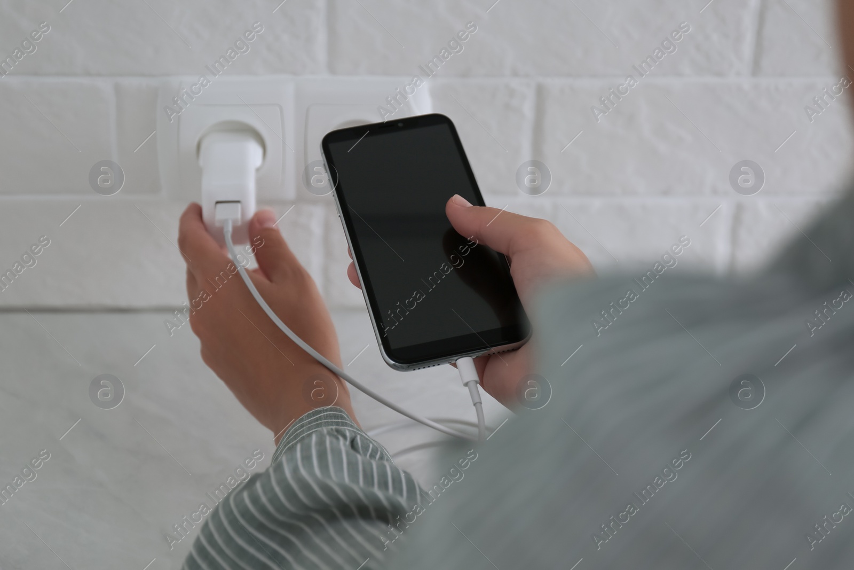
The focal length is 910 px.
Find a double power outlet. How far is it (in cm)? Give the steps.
Location: (273, 120)
Opposite edges: (157, 143), (429, 98)
Size in the image = sqrt((429 - 157)^2 + (143 - 98)^2) = 276 px
True size: about 16.1 cm
Distance = focal length * true size / size in the image = 910 * 16.1 / 276 = 53.1 cm
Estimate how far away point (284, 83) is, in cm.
53.0
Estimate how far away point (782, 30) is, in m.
0.553
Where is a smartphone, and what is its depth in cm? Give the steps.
Location: (421, 244)
Opposite edges: (372, 124), (467, 354)
Size in the image = sqrt((467 - 372)^2 + (354 - 124)^2) = 249 px
True size: about 13.5 cm
Distance = focal length * true size / size in the image = 910 * 13.5 / 249 = 49.3 cm
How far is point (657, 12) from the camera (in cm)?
54.2
